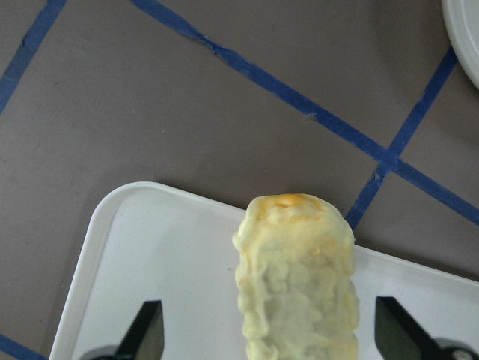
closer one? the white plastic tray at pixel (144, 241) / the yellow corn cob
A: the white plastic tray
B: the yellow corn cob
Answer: B
